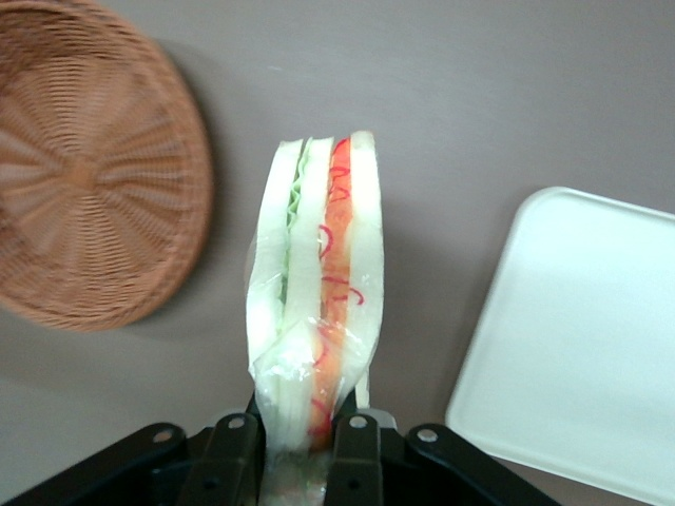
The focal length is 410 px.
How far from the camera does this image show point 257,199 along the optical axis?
389 millimetres

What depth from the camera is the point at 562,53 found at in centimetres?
33.0

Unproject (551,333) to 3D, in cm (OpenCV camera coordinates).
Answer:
(19.6, 7.0, 37.8)

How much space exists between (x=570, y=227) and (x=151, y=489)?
14.40 inches

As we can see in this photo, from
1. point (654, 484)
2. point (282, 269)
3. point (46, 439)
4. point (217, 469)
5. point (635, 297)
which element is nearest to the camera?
point (217, 469)

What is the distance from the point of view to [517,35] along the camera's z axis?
13.06 inches

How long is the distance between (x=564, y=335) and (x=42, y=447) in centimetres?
60.1

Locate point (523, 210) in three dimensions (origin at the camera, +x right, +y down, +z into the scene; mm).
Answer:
(161, -42, 359)

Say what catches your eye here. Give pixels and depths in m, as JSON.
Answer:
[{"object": "tray", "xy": [580, 337], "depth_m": 0.375}, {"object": "sandwich", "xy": [316, 285], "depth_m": 0.144}, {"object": "basket", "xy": [91, 170], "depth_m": 0.391}]

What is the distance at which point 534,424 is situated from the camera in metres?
0.398

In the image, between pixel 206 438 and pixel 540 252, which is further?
pixel 540 252

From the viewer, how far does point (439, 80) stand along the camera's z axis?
0.347 m

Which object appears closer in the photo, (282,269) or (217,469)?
(217,469)

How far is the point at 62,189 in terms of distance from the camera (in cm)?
40.1

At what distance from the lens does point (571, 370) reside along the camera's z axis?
382 mm

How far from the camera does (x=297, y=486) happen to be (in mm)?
122

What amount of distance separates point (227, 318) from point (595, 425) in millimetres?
375

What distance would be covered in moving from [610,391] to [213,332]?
15.40 inches
